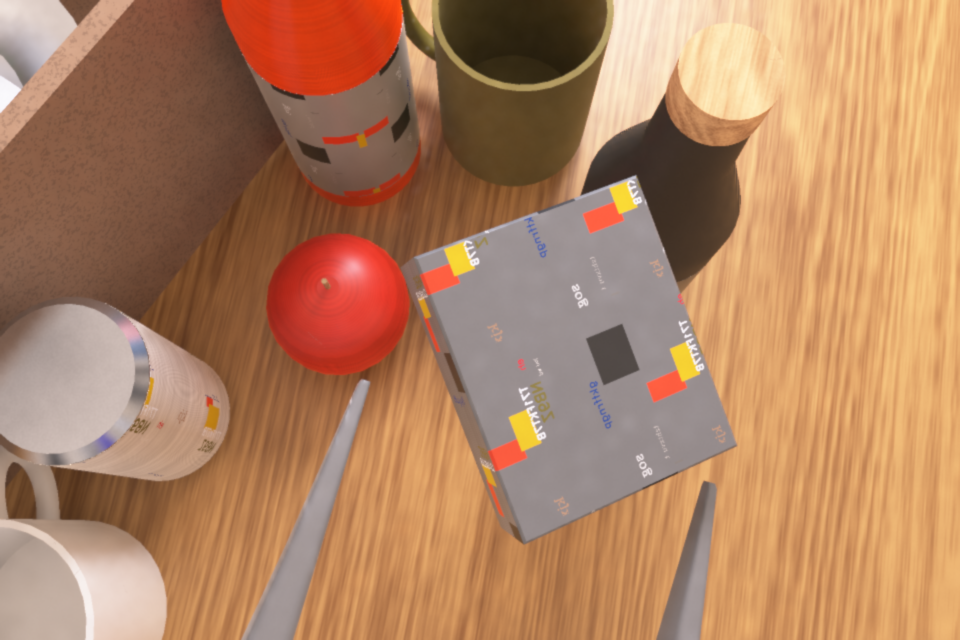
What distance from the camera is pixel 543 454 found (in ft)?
0.770

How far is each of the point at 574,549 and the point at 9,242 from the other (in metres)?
0.289

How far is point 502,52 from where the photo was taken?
1.616 ft

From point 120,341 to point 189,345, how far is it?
0.125 m

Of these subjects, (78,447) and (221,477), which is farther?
(221,477)

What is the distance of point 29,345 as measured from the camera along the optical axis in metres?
0.337

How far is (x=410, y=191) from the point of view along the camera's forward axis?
48.2 centimetres

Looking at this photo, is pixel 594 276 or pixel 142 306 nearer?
pixel 594 276

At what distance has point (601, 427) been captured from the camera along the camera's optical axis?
0.239 m

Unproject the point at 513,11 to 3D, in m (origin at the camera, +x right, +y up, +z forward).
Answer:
(0.017, 0.160, 0.454)

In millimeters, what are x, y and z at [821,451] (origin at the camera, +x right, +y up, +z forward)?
(176, -68, 450)

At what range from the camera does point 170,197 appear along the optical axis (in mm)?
419

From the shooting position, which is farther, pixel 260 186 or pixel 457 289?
pixel 260 186

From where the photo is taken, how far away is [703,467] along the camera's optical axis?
448mm

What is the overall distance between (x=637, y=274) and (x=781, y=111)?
0.300 meters

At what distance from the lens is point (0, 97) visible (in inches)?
14.31

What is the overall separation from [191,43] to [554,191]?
0.205 metres

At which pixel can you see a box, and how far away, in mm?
(569, 358), 238 mm
